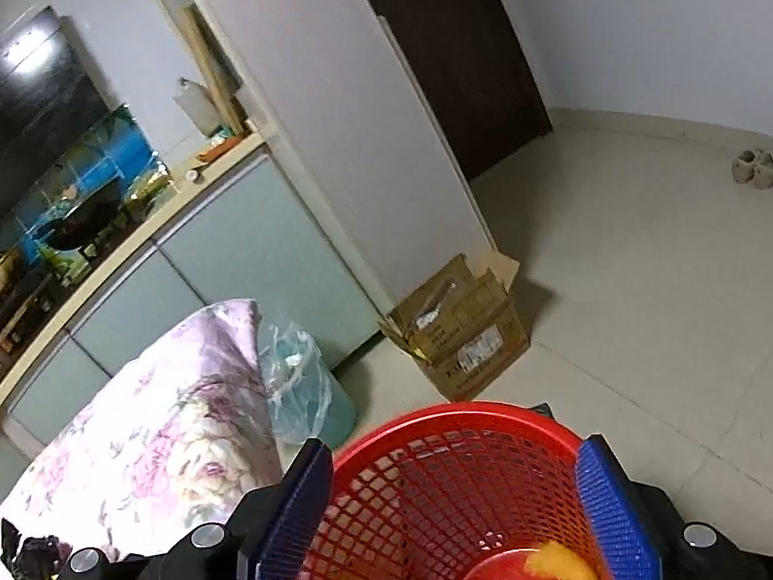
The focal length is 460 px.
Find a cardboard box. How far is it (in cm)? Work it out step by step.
Location: (460, 326)
Edge pixels: (419, 366), (512, 282)
Apparent span = √((512 - 419)² + (366 - 282)²) = 125 px
True span ≈ 29.5 cm
Distance from the camera = focal length × true span / apparent span = 460 × 29.5 / 125 = 108.6 cm
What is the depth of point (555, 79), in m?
1.97
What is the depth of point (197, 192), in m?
0.97
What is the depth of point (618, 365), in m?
1.04
